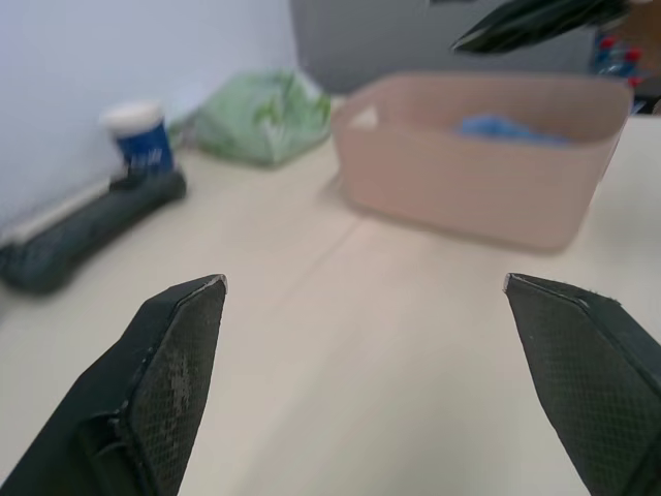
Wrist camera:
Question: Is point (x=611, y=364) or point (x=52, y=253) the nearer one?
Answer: point (x=611, y=364)

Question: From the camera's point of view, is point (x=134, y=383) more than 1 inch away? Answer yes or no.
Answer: yes

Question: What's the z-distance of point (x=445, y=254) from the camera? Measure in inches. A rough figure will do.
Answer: 14 inches

